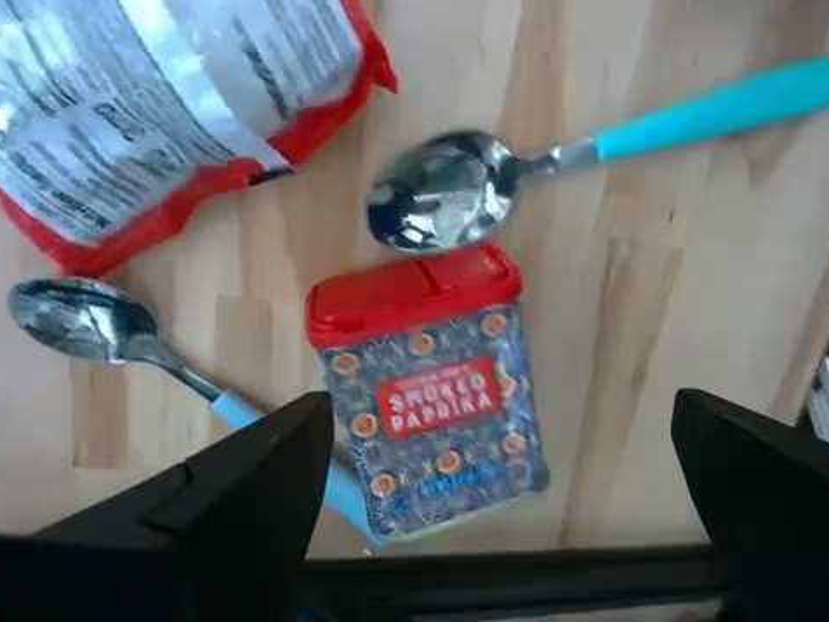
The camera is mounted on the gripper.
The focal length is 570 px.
[request] Across and up/down, how far is the blue-handled spoon near x=590, y=145 from where the TCP is pointing? Write numbers in words.
[reply] four centimetres right / four centimetres up
[request] Are my finger tips less than 4 centimetres off from the paprika tin near x=431, y=395? (yes/no)
[reply] no
[request] Still short of the blue-handled spoon near x=590, y=145 after the jaws advance 22 centimetres straight ahead? (yes/no)
[reply] no
